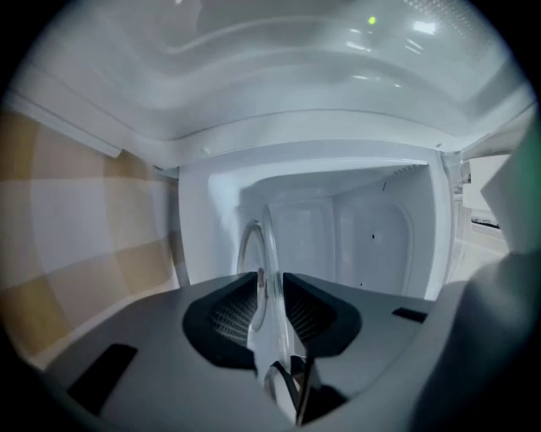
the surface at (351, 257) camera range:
25.3 cm
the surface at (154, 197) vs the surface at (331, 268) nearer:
The surface at (154, 197)
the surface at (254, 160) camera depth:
7.2 cm
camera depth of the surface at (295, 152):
6.8 cm
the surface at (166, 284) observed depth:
7.2 cm
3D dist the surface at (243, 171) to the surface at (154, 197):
6.6 cm
